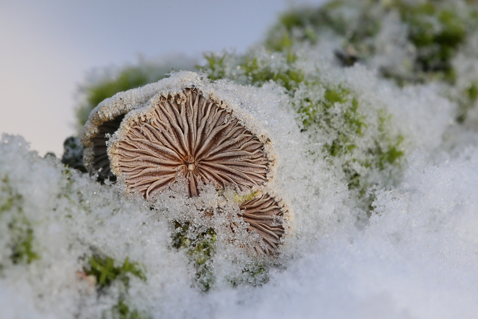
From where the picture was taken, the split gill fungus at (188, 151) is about 6 cm away.
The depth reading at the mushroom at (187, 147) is 6 cm.
